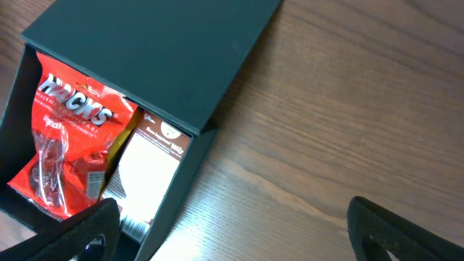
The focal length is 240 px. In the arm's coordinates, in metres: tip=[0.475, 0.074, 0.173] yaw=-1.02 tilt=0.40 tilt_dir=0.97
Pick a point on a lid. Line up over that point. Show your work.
Lid: at (163, 49)
Where the gripper would land: (256, 149)
Error right in the image ≈ -0.085 m
Error up in the image ≈ 0.102 m
Image right, in the arm's axes = (cos(yaw), sin(yaw)) = (cos(-1.02), sin(-1.02)) = (0.523, -0.852)
Image up, in the arm's axes = (-sin(yaw), cos(yaw)) = (0.852, 0.523)
Move = error right × image right + error up × image up = -0.085 × (0.523, -0.852) + 0.102 × (0.852, 0.523) = (0.042, 0.126) m
New position = tip + move = (0.475, 0.074) + (0.042, 0.126) = (0.517, 0.200) m
Length of the move = √(0.042² + 0.126²) = 0.133 m
Lined up before the move (within 0.02 m)? 0.133 ≥ 0.02, so no
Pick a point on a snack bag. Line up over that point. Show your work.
Snack bag: at (83, 112)
Where the gripper would land: (256, 149)
Error right in the image ≈ -0.167 m
Error up in the image ≈ 0.042 m
Image right, in the arm's axes = (cos(yaw), sin(yaw)) = (cos(-1.02), sin(-1.02)) = (0.523, -0.852)
Image up, in the arm's axes = (-sin(yaw), cos(yaw)) = (0.852, 0.523)
Move = error right × image right + error up × image up = -0.167 × (0.523, -0.852) + 0.042 × (0.852, 0.523) = (-0.052, 0.164) m
New position = tip + move = (0.475, 0.074) + (-0.052, 0.164) = (0.423, 0.238) m
Length of the move = √((-0.052)² + 0.164²) = 0.172 m
Lined up before the move (within 0.02 m)? 0.172 ≥ 0.02, so no
